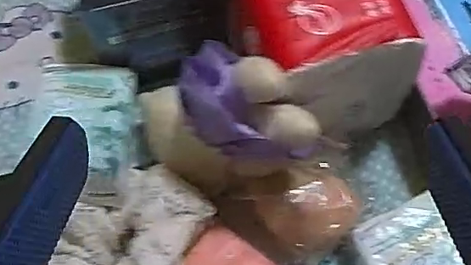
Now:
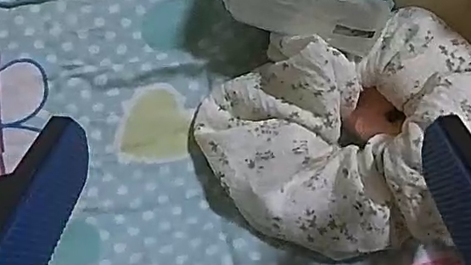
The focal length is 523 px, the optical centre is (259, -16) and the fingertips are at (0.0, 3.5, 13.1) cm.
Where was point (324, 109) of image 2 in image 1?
[88, 247]
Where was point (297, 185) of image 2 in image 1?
out of view
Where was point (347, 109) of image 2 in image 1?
[111, 242]
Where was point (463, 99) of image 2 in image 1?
[156, 242]
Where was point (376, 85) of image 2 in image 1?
[130, 225]
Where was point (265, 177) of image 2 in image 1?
out of view
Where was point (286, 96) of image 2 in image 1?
[69, 239]
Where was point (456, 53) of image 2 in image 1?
[177, 201]
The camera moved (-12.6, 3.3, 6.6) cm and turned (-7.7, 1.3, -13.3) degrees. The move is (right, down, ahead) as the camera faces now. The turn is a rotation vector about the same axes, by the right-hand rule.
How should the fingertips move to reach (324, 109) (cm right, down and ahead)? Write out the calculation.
In image 1: (88, 247)
Lens distortion: too large to triangulate
Depth ≈ 15.4 cm
Right of the camera = (x − centre x) × depth / focal length = (324 − 259) × 15.4 / 523 = 1.9 cm
Down from the camera = (y − centre y) × depth / focal length = (109 − (-16)) × 15.4 / 523 = 3.7 cm
From the fingertips = (right, down, depth) − fingertips = (1.9, 3.7, 15.4) − (0.0, 3.5, 13.1) = (1.9, 0.2, 2.3) cm
Between the fingers? no
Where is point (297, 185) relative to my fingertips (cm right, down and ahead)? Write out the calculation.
In image 1: out of view, so can't triangulate
Depth ≈ 14.6 cm
Right of the camera ≈ 1.1 cm
Down from the camera ≈ 5.9 cm
From the fingertips = (right, down, depth) − fingertips = (1.1, 5.9, 14.6) − (0.0, 3.5, 13.1) = (1.1, 2.4, 1.5) cm
Between the fingers? no
